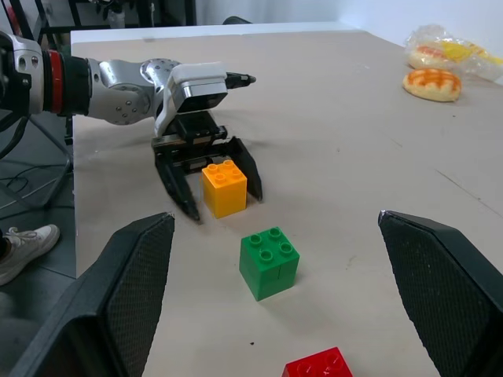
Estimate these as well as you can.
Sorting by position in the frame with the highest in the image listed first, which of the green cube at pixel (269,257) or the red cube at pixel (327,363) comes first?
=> the green cube
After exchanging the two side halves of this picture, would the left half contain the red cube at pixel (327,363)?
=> yes
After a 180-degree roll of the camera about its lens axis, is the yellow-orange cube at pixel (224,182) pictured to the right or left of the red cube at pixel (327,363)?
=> right
